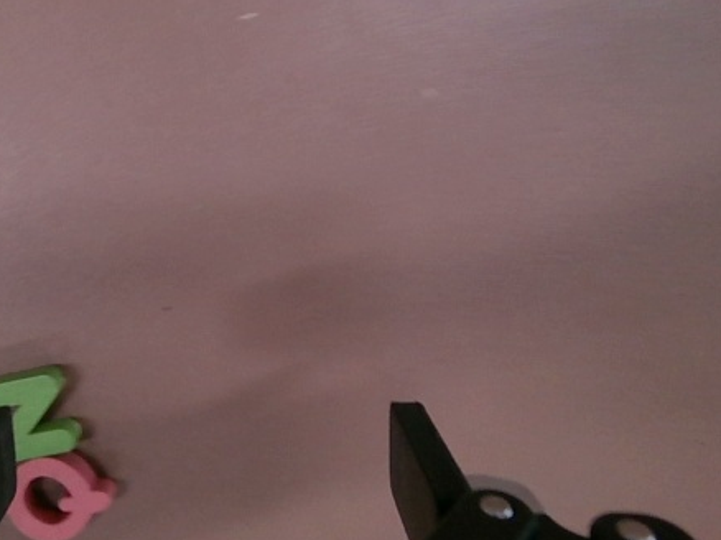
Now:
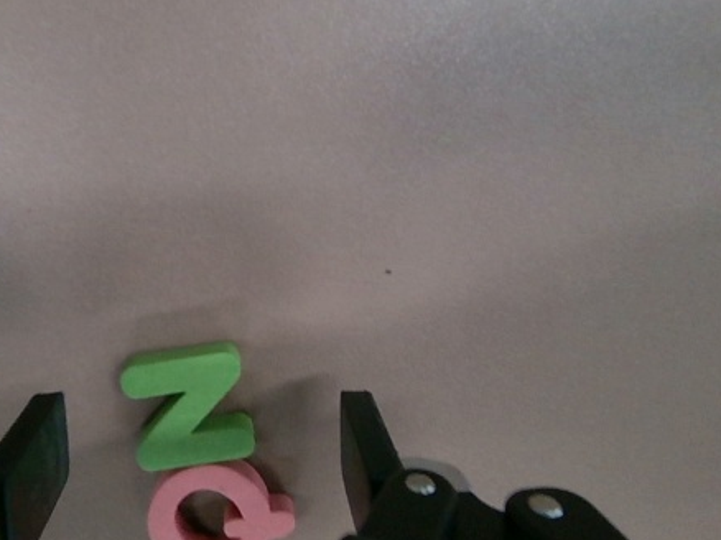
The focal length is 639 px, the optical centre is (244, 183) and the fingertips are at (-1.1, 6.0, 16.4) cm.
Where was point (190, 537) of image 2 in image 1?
[35, 511]
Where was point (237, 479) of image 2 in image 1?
[65, 468]
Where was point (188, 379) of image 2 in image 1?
[22, 394]
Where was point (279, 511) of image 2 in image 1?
[97, 490]
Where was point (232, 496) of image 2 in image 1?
[63, 480]
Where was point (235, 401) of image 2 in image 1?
[61, 409]
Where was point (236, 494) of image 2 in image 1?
[65, 479]
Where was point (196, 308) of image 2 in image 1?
[29, 341]
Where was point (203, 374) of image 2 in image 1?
[32, 390]
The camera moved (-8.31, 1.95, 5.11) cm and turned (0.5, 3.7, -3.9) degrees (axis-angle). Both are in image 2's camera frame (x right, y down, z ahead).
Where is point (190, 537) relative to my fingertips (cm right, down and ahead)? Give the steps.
In image 1: (35, 511)
Lens distortion: small
Without the rotation = (35, 511) rotated by (-0.5, -3.7, 3.9) degrees = (-36, 510)
Disparity in x = -36 − 190 = -226 px
Pixels from centre = -36 − 244 = -280 px
Depth = (focal length × move right − pixels from centre × move ahead) / disparity = (639 × (-8.31) − (-280) × 5.11) / (-226) = (-5310.09 − (-1430.8)) / (-226) = -3879.29 / (-226) = 17.2 cm
Right of the camera = (x − centre x) × depth / focal length = (190 − 244) × 17.2 / 639 = -1.5 cm
Down from the camera = (y − centre y) × depth / focal length = (537 − 183) × 17.2 / 639 = 9.5 cm
From the fingertips = (right, down, depth) − fingertips = (-1.5, 9.5, 17.2) − (-1.1, 6.0, 16.4) = (-0.4, 3.5, 0.8) cm
Between the fingers? no
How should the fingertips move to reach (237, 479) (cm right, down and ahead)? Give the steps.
In image 1: (65, 468)
Lens distortion: small
Without the rotation = (65, 468) rotated by (-0.5, -3.7, 3.9) degrees = (-1, 466)
Disparity in x = -1 − 237 = -238 px
Pixels from centre = -1 − 244 = -245 px
Depth = (focal length × move right − pixels from centre × move ahead) / disparity = (639 × (-8.31) − (-245) × 5.11) / (-238) = (-5310.09 − (-1251.95)) / (-238) = -4058.14 / (-238) = 17.1 cm
Right of the camera = (x − centre x) × depth / focal length = (237 − 244) × 17.1 / 639 = -0.2 cm
Down from the camera = (y − centre y) × depth / focal length = (479 − 183) × 17.1 / 639 = 7.9 cm
From the fingertips = (right, down, depth) − fingertips = (-0.2, 7.9, 17.1) − (-1.1, 6.0, 16.4) = (0.9, 1.9, 0.7) cm
Between the fingers? no
